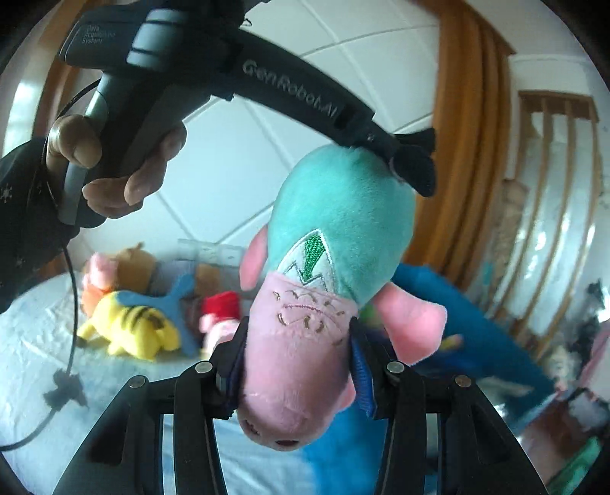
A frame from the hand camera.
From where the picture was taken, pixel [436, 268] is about 0.858 metres away.
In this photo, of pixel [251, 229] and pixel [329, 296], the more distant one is pixel [251, 229].
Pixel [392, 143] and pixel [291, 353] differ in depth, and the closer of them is pixel [291, 353].
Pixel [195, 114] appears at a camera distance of 0.605 metres.
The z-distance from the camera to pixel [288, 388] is 0.082 metres.
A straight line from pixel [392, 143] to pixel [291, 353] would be 0.120 metres long.
